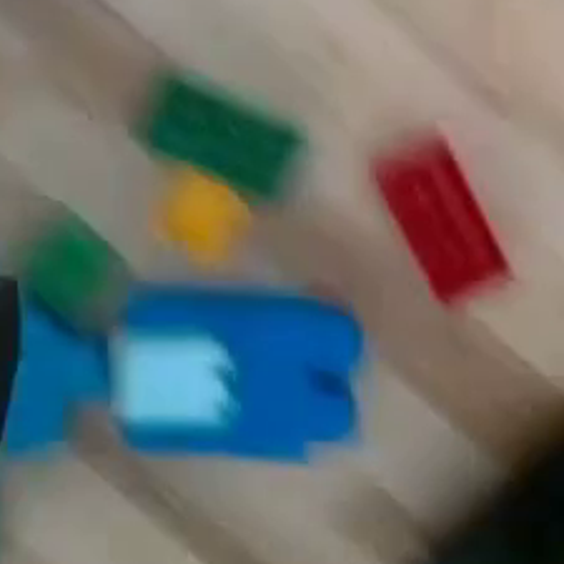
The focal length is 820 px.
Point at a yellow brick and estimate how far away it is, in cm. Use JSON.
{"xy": [204, 221], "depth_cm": 33.8}
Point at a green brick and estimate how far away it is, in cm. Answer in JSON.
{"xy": [209, 131], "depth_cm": 32.6}
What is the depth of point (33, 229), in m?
0.360
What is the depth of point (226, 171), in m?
0.328
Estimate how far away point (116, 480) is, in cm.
38.1
